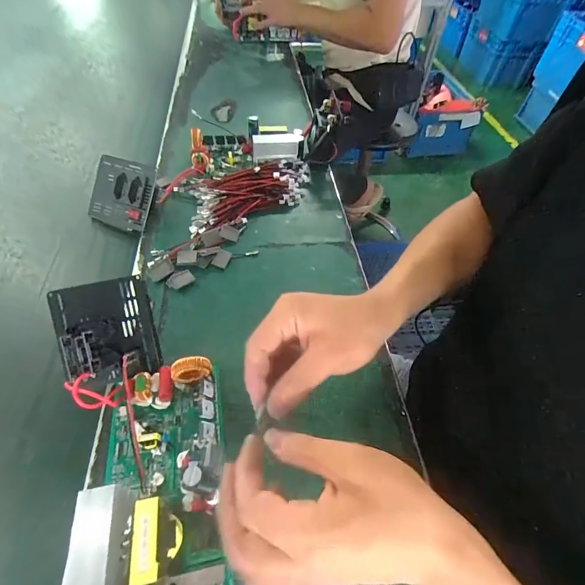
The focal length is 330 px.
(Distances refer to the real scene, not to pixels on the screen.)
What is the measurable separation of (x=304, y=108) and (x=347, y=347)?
60.5cm

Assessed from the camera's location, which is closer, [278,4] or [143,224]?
[143,224]

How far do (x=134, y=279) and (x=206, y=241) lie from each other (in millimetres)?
129

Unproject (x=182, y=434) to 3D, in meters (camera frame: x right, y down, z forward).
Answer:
(-0.098, 0.127, 0.291)

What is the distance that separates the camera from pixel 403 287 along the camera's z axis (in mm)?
283

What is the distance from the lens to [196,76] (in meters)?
0.67

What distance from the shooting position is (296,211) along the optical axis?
0.48 m

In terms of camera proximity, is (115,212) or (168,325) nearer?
(168,325)

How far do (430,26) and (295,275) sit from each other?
1.58 metres

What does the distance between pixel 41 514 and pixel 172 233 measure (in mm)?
857

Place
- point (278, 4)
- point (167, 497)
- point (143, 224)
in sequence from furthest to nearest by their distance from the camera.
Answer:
point (278, 4) → point (143, 224) → point (167, 497)

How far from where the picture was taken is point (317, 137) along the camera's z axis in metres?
0.53

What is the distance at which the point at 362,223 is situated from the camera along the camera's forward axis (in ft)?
4.86

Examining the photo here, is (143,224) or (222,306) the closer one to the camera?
(222,306)

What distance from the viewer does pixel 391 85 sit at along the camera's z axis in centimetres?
100.6

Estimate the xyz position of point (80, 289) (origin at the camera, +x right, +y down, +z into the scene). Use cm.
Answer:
(-20.0, -0.3, 30.9)

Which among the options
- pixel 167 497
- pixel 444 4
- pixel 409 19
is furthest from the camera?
pixel 444 4

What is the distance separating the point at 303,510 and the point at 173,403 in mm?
172

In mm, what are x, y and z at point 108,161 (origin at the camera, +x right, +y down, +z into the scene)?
(-257, -183, 455)

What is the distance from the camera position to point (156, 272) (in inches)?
15.65

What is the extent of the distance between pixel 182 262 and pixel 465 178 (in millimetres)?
1983

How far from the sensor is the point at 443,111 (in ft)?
5.78

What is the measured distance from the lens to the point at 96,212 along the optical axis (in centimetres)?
45.8
